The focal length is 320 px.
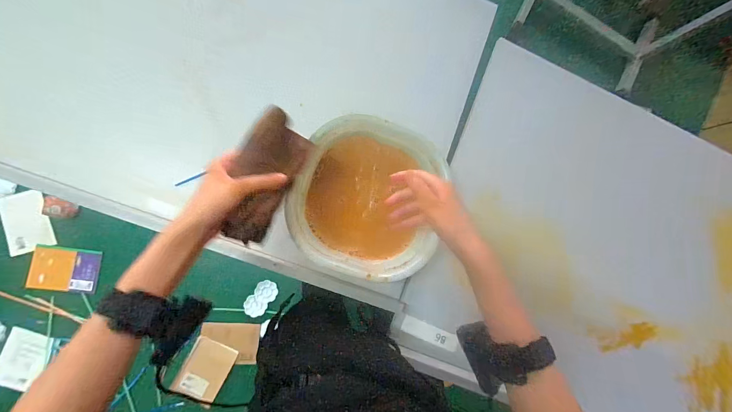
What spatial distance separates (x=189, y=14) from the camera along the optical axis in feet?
2.69

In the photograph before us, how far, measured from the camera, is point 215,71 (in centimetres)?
93.1

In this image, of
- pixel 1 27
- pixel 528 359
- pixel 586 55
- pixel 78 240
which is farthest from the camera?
pixel 586 55

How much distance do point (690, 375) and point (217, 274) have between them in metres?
1.34

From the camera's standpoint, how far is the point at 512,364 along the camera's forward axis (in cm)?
31.1

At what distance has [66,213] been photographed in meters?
1.12

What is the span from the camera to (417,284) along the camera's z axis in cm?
55.9

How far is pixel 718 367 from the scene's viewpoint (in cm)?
66.8

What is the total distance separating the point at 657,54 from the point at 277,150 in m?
1.61

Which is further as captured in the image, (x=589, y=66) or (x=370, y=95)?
(x=589, y=66)

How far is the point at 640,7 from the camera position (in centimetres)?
130.5

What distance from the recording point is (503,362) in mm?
321

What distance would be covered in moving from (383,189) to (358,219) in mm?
65

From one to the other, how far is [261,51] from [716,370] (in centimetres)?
133.4

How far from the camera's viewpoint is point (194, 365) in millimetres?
1138

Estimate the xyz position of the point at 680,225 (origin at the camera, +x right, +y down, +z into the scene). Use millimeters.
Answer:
(744, 45, 761)

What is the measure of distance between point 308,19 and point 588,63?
134.8 cm

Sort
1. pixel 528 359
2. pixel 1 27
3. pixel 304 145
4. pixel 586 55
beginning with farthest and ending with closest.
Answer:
1. pixel 586 55
2. pixel 1 27
3. pixel 304 145
4. pixel 528 359

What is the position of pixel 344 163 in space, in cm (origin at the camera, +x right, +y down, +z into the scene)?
(-3.5, -6.9, 52.4)

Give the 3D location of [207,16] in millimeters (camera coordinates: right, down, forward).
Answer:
(-418, -500, 849)

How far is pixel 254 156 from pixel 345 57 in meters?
0.67

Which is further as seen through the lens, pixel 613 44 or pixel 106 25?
pixel 613 44

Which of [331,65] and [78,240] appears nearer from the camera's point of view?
[331,65]
